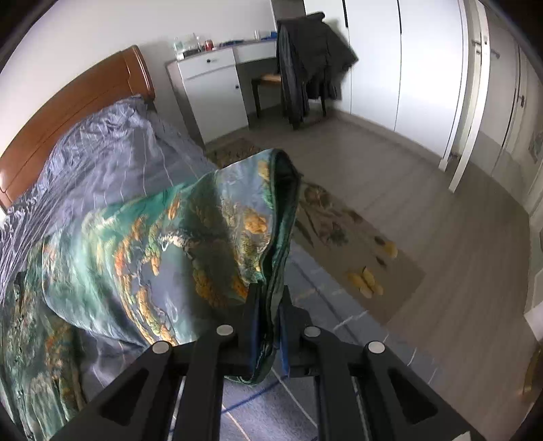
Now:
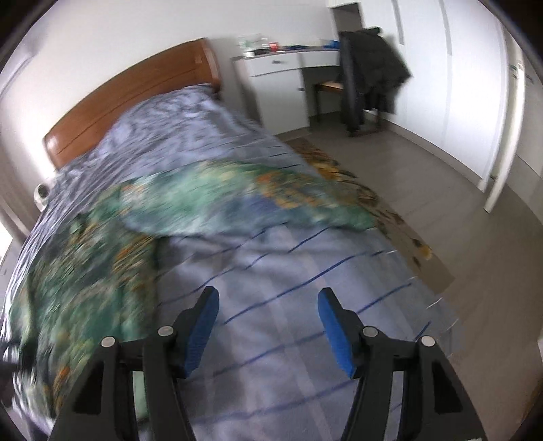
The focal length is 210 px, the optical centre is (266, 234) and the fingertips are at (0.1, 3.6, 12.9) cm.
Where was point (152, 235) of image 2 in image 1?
[68, 323]
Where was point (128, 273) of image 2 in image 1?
[56, 372]
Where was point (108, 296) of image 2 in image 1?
[50, 395]
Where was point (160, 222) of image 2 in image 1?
[70, 313]
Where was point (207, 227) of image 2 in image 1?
[108, 333]
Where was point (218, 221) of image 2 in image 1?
[115, 327]
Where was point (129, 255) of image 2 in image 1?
[54, 346]
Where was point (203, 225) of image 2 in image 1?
[103, 329]
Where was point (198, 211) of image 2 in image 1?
[95, 307]
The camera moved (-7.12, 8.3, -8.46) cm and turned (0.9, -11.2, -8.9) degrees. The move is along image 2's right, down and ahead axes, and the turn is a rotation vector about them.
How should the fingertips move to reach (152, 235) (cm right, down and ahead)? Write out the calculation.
Same point in image 1: (68, 323)
Lens distortion: too large to triangulate
Depth ≈ 30.4 cm
Right of the camera ≈ -18.4 cm
Down from the camera ≈ 0.1 cm
From the fingertips = (right, down, depth) - fingertips = (-18.4, 0.1, 30.4) - (0.1, 3.6, 12.9) = (-18.5, -3.5, 17.5) cm
Between the fingers? no
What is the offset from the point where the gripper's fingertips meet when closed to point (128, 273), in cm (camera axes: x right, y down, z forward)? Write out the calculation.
Same point in image 1: (56, 372)
Lens distortion: too large to triangulate
Depth ≈ 24.2 cm
Right of the camera ≈ -19.1 cm
Down from the camera ≈ 5.4 cm
From the fingertips = (right, down, depth) - fingertips = (-19.1, 5.4, 24.2) - (0.1, 3.6, 12.9) = (-19.2, 1.8, 11.3) cm
Between the fingers? no
